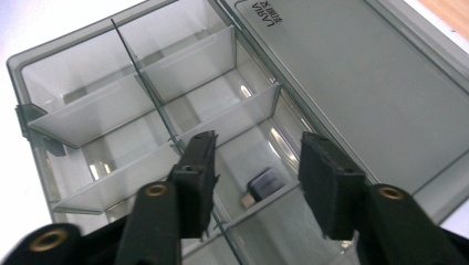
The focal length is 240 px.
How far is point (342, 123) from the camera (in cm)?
16.0
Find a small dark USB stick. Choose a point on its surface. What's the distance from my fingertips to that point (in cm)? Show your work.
Where the fingertips would meet: pixel (253, 146), depth: about 11.2 cm
Small dark USB stick: pixel (262, 186), depth: about 14.9 cm
Ahead = object depth - fingertip depth = 14.9 - 11.2 = 3.7 cm
Right of the fingertips: about 0.9 cm
Down from the fingertips: about 2.7 cm
Distance = sqrt(ahead^2 + right^2 + down^2) = sqrt(3.7^2 + 0.9^2 + 2.7^2) = 4.7 cm
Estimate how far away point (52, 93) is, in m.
0.169
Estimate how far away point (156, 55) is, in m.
0.189
